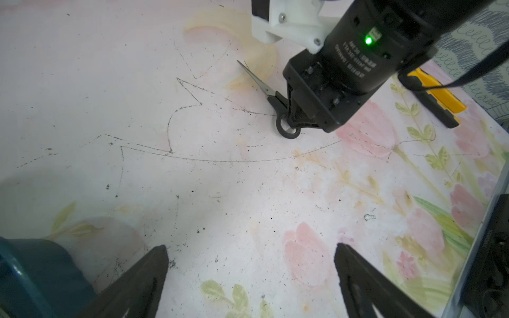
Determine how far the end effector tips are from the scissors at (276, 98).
7.8 inches
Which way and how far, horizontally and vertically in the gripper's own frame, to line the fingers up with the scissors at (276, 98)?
right: 1.4 inches, then up: 1.7 inches
